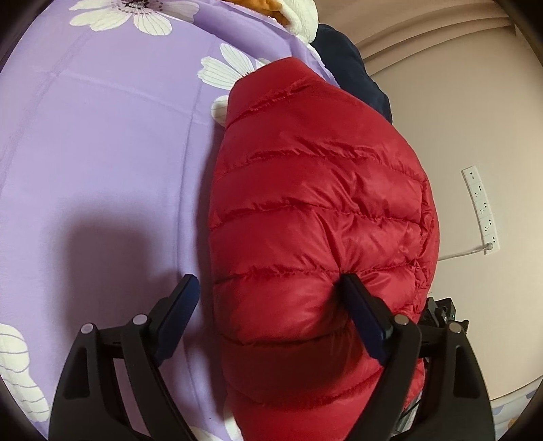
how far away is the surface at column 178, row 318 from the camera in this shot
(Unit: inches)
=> 3 inches
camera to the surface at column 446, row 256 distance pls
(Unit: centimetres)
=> 72 centimetres
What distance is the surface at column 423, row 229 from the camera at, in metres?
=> 0.13 metres
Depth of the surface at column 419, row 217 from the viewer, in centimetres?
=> 13 centimetres
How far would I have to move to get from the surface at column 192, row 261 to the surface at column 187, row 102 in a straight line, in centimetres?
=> 16 centimetres
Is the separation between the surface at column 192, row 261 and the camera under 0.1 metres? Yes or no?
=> no
